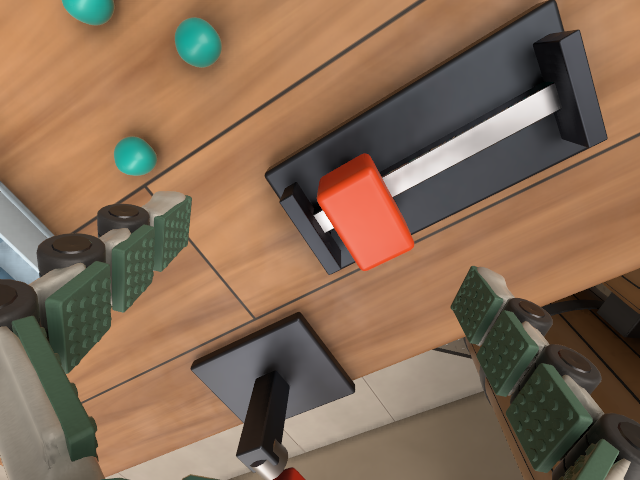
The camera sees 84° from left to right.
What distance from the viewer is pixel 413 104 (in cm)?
21.2

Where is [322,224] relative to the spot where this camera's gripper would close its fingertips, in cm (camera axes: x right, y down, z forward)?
(-0.2, -1.6, 8.6)

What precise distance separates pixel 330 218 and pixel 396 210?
36 mm

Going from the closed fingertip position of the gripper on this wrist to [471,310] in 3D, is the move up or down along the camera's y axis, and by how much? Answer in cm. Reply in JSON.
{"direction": "down", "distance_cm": 2.2}

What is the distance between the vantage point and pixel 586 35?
209 mm

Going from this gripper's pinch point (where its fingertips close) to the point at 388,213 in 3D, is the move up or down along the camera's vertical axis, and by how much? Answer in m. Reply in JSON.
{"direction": "up", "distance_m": 0.020}

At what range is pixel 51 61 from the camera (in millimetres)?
227

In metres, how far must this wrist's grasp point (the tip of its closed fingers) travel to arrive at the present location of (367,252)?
0.056

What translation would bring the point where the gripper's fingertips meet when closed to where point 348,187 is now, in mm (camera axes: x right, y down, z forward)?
(11, -33, 35)

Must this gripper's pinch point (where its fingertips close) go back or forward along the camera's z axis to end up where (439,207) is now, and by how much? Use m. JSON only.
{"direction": "forward", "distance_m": 0.090}

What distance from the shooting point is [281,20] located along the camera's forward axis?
0.212 metres

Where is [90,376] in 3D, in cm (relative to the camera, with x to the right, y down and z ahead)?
(-22.6, 13.4, 35.1)

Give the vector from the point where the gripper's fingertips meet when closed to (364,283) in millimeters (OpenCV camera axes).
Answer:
(33, 29, 140)

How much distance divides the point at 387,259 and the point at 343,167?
0.059 meters

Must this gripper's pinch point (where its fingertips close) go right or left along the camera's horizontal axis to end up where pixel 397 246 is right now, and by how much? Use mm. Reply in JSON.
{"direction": "right", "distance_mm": 40}

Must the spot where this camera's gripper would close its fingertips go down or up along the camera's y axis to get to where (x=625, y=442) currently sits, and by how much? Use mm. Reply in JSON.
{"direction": "down", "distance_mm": 39}

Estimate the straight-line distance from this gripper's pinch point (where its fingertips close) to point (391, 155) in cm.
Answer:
10.6

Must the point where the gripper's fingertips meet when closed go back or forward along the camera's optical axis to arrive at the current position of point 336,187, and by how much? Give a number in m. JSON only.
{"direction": "forward", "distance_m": 0.037}

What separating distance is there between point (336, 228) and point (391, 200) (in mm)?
33

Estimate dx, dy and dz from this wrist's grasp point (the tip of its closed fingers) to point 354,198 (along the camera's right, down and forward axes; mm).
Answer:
(14, -28, 38)
